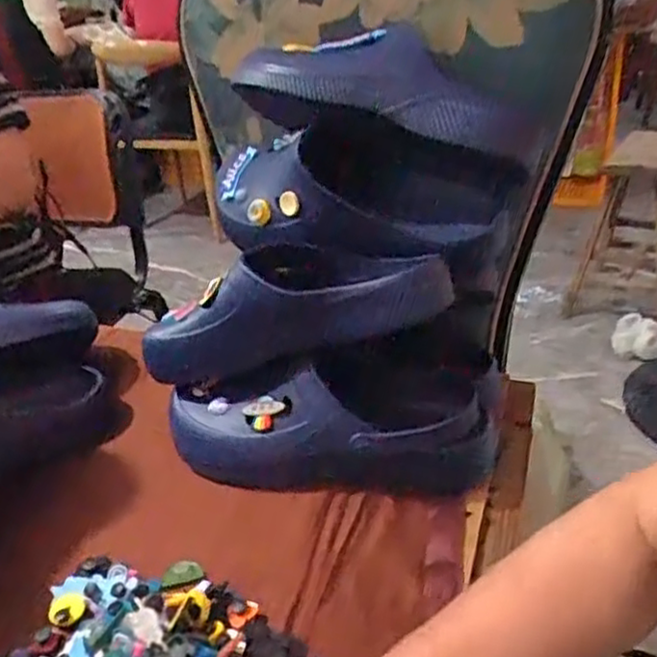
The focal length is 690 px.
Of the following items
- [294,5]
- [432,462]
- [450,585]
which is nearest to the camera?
[450,585]

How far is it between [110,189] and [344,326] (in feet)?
3.264

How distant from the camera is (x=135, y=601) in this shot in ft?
1.542

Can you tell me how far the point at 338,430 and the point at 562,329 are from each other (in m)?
1.415

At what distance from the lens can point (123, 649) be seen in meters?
0.425

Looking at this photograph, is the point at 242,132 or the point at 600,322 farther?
the point at 600,322

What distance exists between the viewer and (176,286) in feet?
7.271

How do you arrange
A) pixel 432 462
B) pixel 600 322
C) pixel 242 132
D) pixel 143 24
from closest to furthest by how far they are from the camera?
1. pixel 432 462
2. pixel 242 132
3. pixel 600 322
4. pixel 143 24

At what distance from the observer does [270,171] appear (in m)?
0.636

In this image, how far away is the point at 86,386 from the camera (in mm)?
679

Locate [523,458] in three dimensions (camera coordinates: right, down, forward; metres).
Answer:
(0.184, 0.122, 0.652)

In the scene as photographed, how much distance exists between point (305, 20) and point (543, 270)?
1562 mm

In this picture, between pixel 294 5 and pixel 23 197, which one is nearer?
pixel 294 5

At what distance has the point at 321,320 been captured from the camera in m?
0.565

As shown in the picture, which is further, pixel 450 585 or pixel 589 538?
pixel 450 585

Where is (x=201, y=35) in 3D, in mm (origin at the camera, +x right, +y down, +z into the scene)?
(-137, -318, 750)

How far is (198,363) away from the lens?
61.5cm

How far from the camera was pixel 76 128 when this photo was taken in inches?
49.21

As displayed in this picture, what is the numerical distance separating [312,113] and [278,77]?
1.66 inches

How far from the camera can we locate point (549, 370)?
5.798 feet

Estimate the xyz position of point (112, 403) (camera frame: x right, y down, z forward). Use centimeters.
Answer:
(-21.5, 7.4, 68.8)

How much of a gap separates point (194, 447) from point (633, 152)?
55.68 inches

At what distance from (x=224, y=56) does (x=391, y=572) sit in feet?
1.813
